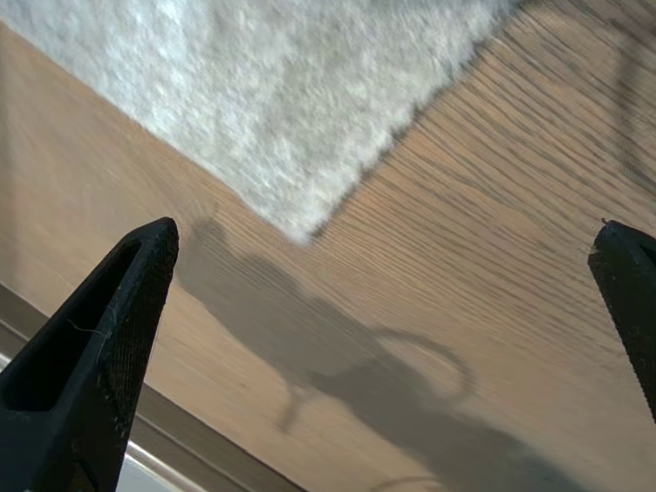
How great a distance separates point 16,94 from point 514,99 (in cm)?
29.2

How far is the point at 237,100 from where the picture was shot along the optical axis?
24.3 centimetres

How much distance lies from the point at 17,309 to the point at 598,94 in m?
0.601

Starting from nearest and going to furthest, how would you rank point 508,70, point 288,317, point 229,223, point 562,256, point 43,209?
point 508,70, point 562,256, point 229,223, point 288,317, point 43,209

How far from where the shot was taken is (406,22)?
0.582 ft

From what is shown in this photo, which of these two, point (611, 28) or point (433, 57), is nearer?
point (611, 28)

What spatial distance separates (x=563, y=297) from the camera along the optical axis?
243mm

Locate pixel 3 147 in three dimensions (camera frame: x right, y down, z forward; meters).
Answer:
(-0.224, -0.068, 0.397)

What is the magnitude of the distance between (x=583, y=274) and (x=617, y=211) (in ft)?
0.124

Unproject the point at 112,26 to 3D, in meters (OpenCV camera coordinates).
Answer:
(-0.092, -0.093, 0.245)

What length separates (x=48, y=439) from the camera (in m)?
0.070

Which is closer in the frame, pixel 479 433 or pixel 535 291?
pixel 535 291

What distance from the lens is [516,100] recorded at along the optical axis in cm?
18.8

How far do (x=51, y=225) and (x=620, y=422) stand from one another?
42.6cm

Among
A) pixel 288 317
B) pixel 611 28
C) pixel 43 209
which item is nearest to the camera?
pixel 611 28

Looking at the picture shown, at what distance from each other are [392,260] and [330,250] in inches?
1.47

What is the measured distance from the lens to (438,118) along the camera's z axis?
20.8 cm

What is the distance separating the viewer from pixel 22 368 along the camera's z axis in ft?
0.273

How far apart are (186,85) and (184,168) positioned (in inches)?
2.60

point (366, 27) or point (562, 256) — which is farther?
point (562, 256)

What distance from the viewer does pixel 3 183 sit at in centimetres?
44.1

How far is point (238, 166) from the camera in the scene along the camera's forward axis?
0.280m

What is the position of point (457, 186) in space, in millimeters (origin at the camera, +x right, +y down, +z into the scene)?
(53, -24, 227)
